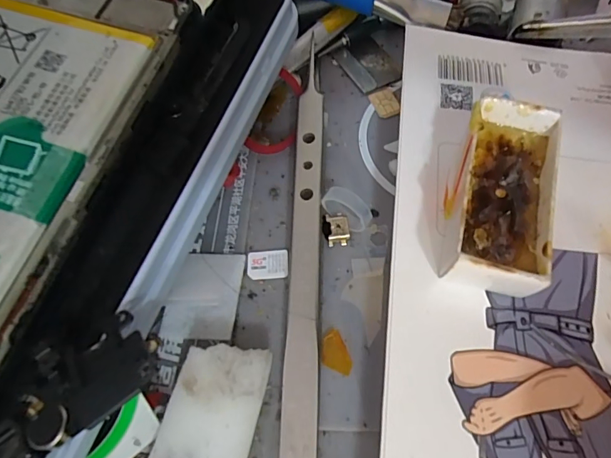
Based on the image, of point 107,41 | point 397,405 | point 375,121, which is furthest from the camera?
point 375,121

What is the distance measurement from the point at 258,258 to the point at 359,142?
0.178 ft

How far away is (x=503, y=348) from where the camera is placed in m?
0.097

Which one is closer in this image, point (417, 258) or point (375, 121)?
point (417, 258)

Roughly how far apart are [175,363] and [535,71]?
0.146m

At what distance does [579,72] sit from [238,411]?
15.0cm

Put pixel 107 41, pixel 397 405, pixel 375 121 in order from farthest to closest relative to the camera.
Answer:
pixel 375 121, pixel 107 41, pixel 397 405

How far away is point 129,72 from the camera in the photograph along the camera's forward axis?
0.110 m

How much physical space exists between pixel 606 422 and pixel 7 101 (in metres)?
0.159

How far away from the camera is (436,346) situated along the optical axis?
9.8 cm

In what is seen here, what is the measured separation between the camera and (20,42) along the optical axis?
113 mm

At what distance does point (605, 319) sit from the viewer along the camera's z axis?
98 millimetres

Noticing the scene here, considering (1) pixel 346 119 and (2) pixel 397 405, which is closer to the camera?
(2) pixel 397 405

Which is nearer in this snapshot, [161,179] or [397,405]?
[397,405]

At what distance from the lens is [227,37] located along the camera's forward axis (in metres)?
0.135

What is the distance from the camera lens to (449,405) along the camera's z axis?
92 millimetres

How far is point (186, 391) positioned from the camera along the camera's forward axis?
3.91 inches

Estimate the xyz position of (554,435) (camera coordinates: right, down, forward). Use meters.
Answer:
(0.055, 0.046, 0.088)

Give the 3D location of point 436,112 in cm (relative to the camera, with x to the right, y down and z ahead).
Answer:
(4.1, -3.6, 12.6)

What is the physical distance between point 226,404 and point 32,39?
106mm

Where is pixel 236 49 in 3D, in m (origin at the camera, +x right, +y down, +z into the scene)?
(-0.021, -0.056, 0.132)

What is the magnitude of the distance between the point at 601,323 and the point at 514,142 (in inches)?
2.00

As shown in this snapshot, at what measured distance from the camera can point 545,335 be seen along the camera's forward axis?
0.097 m
